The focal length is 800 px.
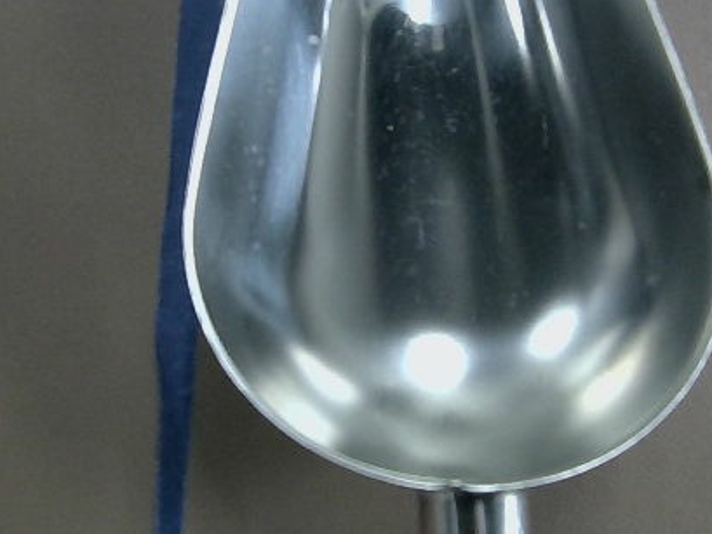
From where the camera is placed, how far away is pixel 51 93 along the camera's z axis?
0.191m

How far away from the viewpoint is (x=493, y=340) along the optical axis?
0.177 meters

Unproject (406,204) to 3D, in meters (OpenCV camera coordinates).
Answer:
(0.012, -0.014, 0.183)

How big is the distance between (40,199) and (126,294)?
30 mm

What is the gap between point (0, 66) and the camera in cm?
19.1

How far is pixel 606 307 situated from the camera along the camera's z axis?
0.180 metres

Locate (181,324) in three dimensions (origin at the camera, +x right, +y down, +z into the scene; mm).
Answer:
(-40, 13, 185)

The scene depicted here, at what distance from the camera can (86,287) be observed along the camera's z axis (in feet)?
0.609

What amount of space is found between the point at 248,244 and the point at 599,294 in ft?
0.259

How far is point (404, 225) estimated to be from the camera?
18.1 cm

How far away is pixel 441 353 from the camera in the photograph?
175 mm

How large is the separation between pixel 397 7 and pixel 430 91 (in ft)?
0.073

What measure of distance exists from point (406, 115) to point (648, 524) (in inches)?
4.26

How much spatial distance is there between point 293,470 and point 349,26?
0.104m

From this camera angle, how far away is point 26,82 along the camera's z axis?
0.191 metres

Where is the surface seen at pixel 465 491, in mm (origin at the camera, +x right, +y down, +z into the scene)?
(22, 46, 164)

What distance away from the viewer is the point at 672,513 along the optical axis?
7.13 inches

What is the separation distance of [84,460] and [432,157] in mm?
104
